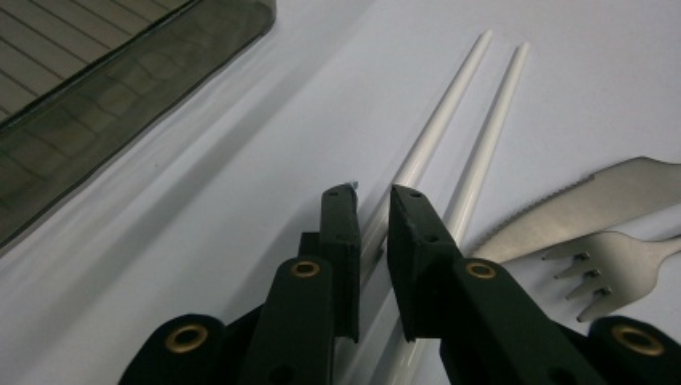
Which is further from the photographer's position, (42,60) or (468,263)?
(42,60)

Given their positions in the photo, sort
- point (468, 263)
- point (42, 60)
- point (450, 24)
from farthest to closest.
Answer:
point (450, 24)
point (42, 60)
point (468, 263)

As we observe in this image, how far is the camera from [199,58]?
0.13 meters

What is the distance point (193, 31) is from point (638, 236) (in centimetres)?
17.4

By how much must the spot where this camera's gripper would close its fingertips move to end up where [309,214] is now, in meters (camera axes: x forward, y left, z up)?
(0.006, 0.020, 0.000)

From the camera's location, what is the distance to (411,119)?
141 millimetres

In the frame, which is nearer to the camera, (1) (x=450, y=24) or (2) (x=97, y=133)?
(2) (x=97, y=133)

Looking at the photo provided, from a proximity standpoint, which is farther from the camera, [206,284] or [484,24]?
[484,24]

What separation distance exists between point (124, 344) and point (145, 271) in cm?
2.0

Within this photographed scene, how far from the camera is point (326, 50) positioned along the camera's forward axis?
0.15 metres

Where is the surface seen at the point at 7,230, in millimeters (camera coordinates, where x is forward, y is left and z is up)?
(99, 95, -11)

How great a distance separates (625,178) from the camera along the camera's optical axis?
0.14 m

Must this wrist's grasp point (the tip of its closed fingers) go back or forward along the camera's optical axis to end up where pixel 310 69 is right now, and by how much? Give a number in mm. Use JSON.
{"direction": "forward", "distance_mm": 34}

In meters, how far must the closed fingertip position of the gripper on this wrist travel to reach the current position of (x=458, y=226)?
0.03

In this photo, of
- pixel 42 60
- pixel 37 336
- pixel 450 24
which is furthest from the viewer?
pixel 450 24

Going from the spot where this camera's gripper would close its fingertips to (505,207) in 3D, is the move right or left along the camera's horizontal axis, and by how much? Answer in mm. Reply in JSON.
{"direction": "right", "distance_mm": 50}

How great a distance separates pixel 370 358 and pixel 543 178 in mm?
94

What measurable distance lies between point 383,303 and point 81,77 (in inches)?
4.07

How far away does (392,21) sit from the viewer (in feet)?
0.54

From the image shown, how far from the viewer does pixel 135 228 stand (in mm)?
112

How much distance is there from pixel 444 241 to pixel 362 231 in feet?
0.12

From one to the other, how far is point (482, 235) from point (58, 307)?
0.440 feet

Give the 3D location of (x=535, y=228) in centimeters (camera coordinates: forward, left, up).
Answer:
(12.3, -6.9, -1.3)

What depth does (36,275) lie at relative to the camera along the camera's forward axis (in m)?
0.10

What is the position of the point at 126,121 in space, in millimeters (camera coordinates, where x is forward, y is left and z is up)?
(114, 70, 24)

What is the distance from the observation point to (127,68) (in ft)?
0.34

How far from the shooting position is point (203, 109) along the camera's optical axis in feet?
0.44
